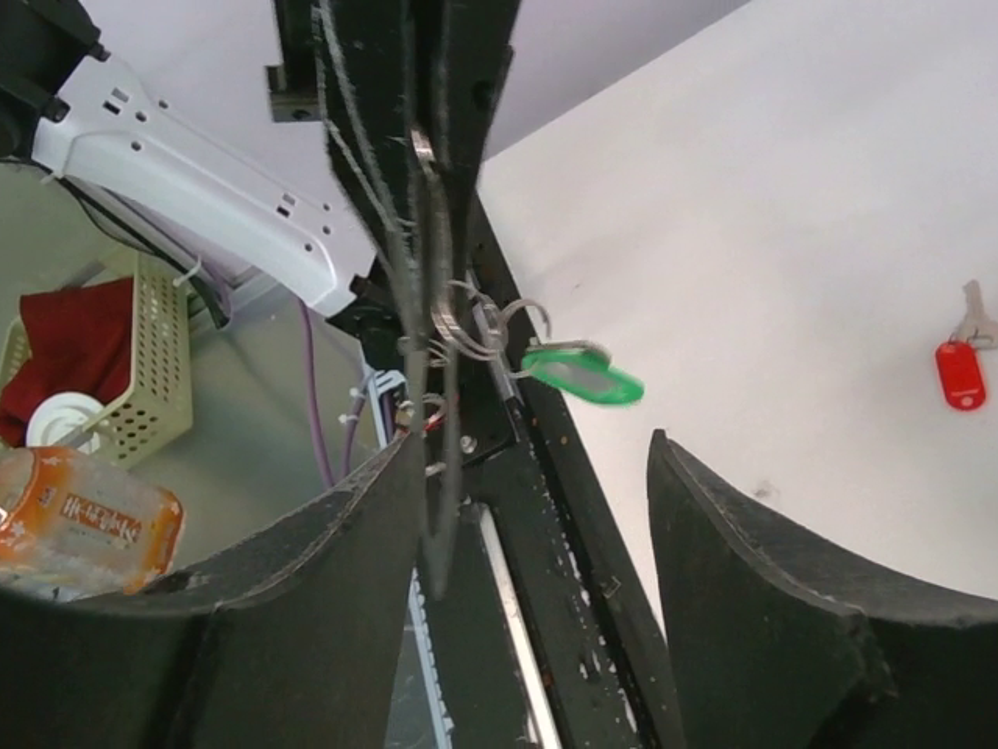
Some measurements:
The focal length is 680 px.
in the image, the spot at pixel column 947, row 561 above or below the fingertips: Below
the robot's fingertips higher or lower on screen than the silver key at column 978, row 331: Lower
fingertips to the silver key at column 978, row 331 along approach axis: 208 mm
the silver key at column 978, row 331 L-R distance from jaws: Right by 282 mm
